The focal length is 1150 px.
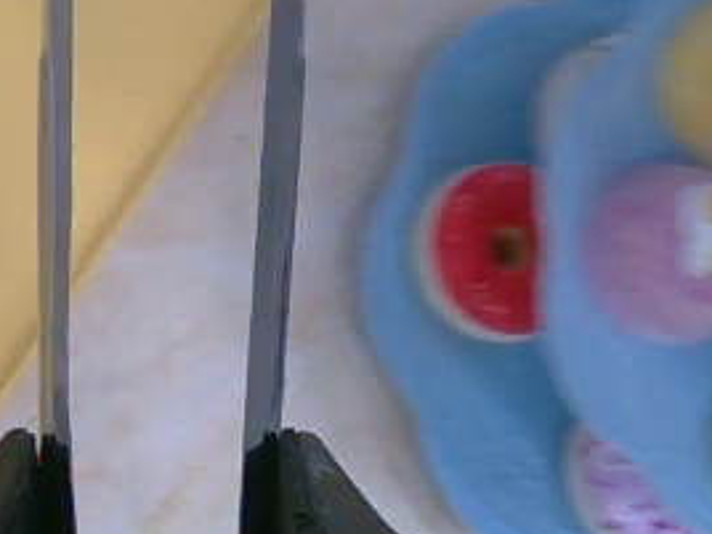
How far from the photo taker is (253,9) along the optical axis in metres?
0.467

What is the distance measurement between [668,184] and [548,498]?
0.146 metres

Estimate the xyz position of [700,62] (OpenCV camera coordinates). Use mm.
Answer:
(99, -60, 363)

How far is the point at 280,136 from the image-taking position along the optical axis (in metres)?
0.461

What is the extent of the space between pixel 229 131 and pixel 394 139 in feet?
0.222

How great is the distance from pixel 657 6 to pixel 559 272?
0.086 metres

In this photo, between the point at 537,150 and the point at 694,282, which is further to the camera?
the point at 537,150

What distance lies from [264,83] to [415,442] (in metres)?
0.155

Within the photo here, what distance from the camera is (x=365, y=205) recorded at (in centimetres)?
46.9

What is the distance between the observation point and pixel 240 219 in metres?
0.454

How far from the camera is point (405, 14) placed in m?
0.488

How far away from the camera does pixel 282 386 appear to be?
44.6cm

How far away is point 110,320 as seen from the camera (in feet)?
1.422

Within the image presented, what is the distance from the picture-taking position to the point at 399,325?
448 millimetres

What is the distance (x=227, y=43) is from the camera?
462 mm

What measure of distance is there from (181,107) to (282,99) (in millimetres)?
41

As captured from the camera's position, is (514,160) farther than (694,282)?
Yes

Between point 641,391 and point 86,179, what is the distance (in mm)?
215

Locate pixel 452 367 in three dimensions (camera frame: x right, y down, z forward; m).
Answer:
(0.036, 0.040, 0.458)

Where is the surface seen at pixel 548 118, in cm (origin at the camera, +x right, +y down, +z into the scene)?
(7.3, -5.8, 47.5)
